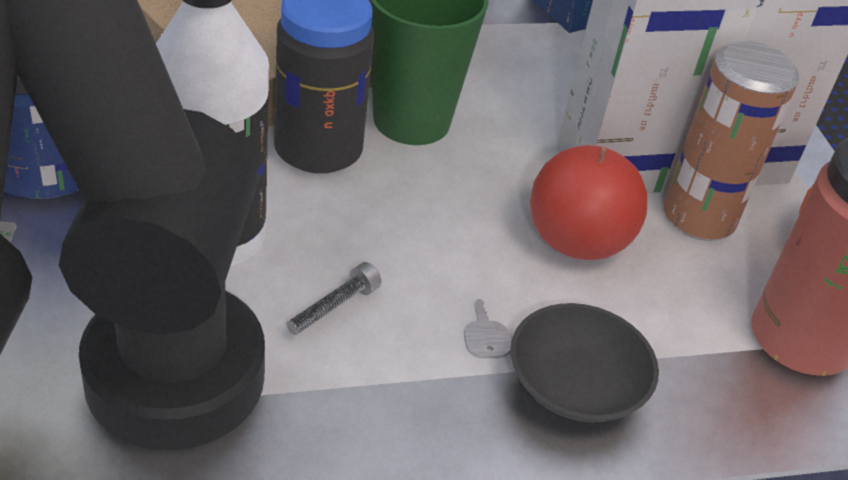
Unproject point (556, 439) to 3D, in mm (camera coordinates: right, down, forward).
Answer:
(76, 114, 631)

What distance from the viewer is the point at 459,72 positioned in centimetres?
76.8

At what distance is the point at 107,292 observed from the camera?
52.2cm

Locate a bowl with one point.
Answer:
(584, 362)

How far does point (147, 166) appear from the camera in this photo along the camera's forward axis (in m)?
0.49

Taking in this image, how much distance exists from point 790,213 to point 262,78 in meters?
0.40

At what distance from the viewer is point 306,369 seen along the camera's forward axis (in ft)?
2.12

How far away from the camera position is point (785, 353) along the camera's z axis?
678 millimetres

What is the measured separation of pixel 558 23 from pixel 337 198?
11.90 inches

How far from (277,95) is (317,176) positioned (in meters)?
0.06

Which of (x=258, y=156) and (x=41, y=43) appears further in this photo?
(x=258, y=156)

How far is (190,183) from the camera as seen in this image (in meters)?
0.51

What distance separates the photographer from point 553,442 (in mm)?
629

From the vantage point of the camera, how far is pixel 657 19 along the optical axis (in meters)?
0.69

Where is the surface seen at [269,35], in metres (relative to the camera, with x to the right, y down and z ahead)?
(-0.114, -0.150, 0.813)

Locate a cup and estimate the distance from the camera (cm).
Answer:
(421, 64), 74.8 cm

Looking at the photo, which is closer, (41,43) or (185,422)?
(41,43)

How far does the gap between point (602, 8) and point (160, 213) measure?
35.8cm
